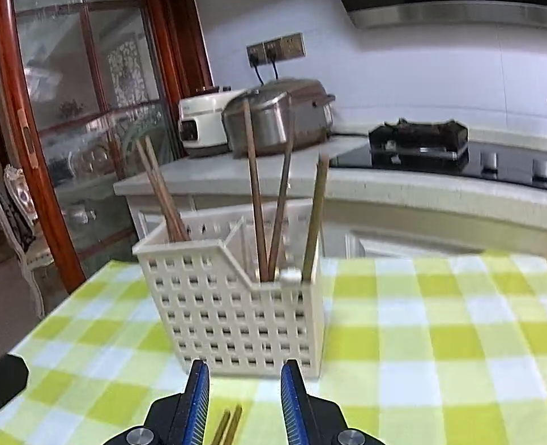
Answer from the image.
(1) At what distance from the camera does the cream perforated plastic basket at column 235, row 304 appear?
Solution: approximately 28.0 centimetres
(2) Could you tell me how far apart the cream perforated plastic basket at column 235, row 304 and the spot at pixel column 466, row 203 really are?
Solution: approximately 40.1 centimetres
(3) distance from camera to the checked counter at column 468, row 366?
Solution: approximately 28.0 centimetres
(4) Would you say the spot at pixel column 178, row 8 or the spot at pixel column 203, row 256 is farther from the camera?
Solution: the spot at pixel column 178, row 8
(5) distance camera the spot at pixel column 165, row 198
Solution: approximately 33.5 centimetres
(6) Tell me the depth offset from the spot at pixel column 398, row 424 to the spot at pixel column 48, row 58.
Solution: approximately 77.6 centimetres
(7) Find the depth of the spot at pixel column 466, row 203.
Solution: approximately 48.3 centimetres
(8) the depth at the spot at pixel column 107, row 134?
Solution: approximately 126.9 centimetres
